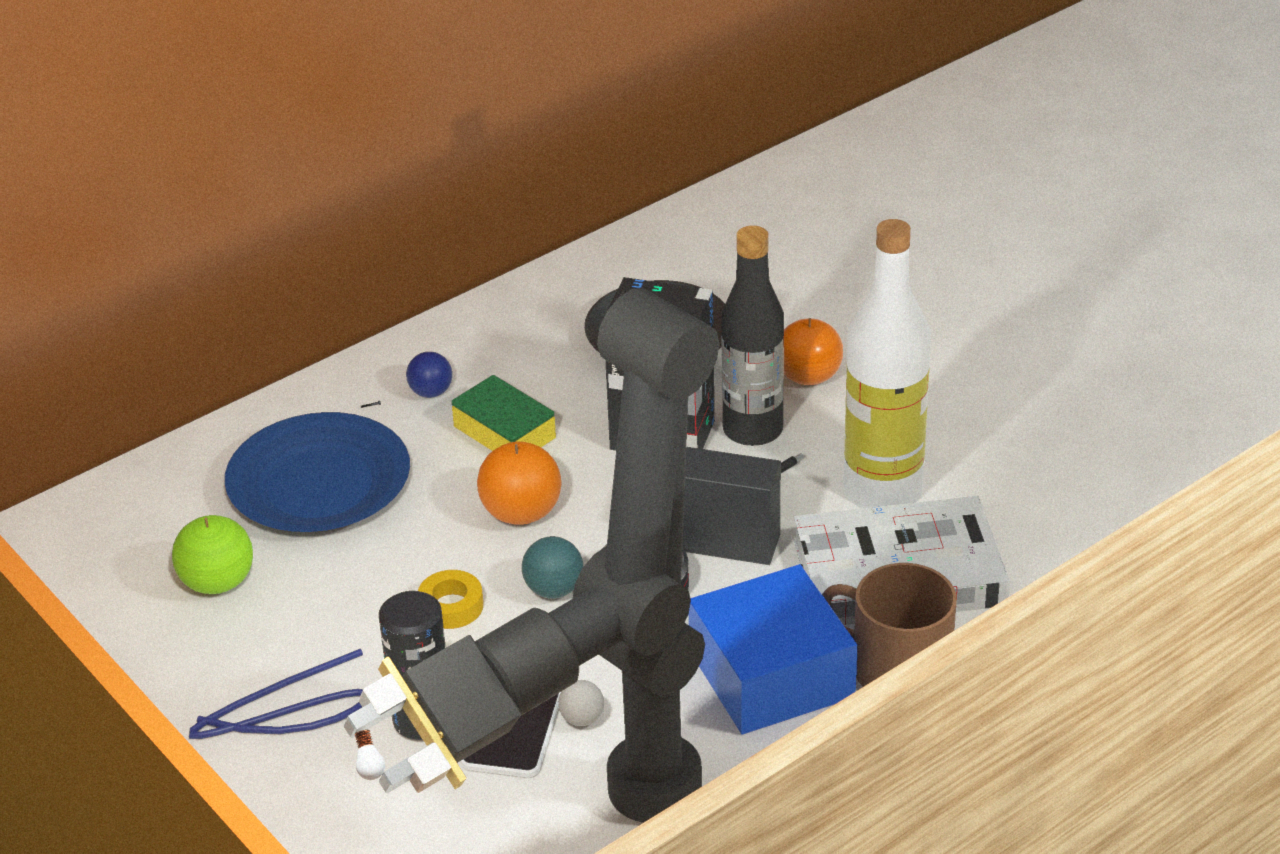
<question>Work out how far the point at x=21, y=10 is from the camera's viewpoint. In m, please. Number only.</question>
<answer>2.28</answer>
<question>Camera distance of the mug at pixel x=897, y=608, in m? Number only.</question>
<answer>2.22</answer>
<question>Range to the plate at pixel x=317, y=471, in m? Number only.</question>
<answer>2.44</answer>
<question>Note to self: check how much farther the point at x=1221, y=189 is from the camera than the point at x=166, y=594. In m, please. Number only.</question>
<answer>0.46</answer>
